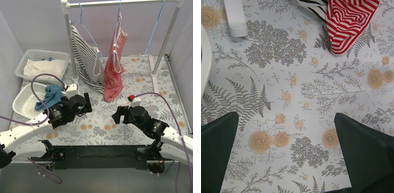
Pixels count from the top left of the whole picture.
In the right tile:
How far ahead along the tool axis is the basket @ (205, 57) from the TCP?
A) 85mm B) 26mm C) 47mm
A)
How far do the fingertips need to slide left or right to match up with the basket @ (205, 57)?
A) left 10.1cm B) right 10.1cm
A)
